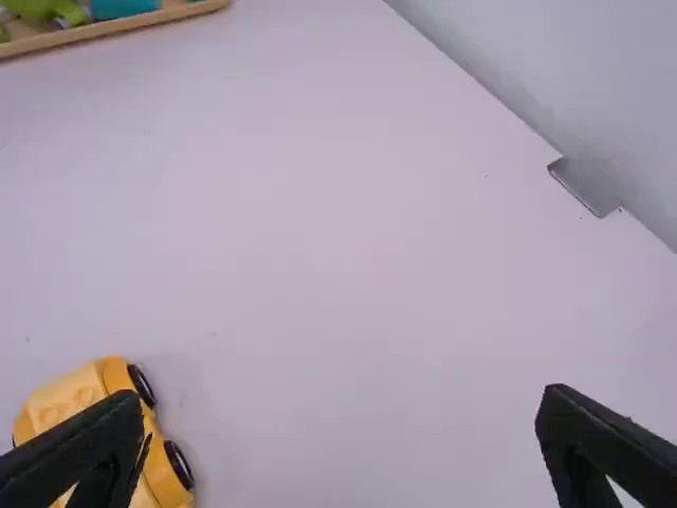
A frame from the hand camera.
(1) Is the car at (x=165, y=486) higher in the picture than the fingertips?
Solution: No.
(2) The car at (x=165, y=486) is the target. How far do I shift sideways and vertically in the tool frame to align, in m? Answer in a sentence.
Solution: Move the gripper 0.083m left and 0.108m down.
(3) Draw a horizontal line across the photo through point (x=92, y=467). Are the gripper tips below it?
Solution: No.
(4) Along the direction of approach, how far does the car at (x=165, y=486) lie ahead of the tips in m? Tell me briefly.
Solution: 0.057m from the fingertips.
